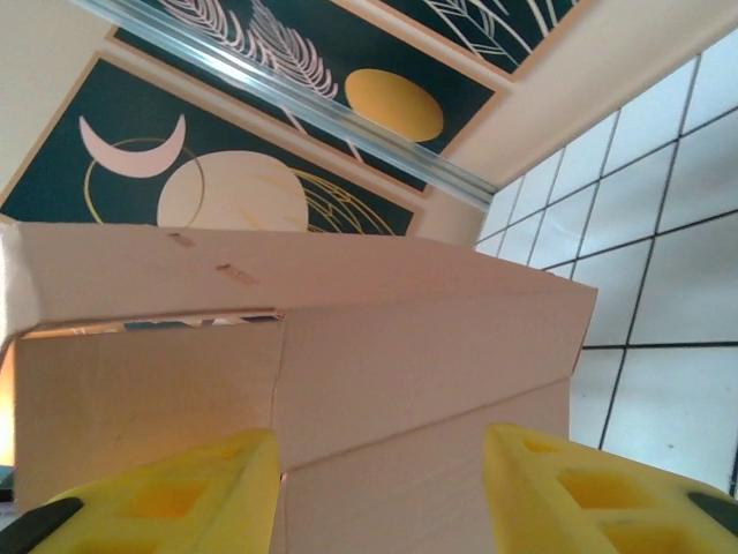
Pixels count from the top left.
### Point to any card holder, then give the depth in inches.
I can't tell, because I don't see any card holder.

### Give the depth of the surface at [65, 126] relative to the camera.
29.3 inches.

